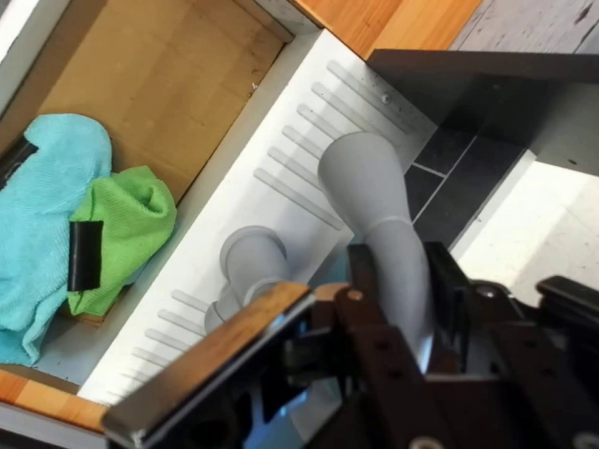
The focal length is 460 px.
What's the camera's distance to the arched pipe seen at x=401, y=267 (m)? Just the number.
0.145
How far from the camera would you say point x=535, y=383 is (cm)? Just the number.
8.3
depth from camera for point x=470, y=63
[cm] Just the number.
21.3
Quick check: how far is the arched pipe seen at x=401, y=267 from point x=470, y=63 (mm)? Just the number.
123
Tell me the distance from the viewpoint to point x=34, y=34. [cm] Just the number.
31.0
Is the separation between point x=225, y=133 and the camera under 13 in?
No
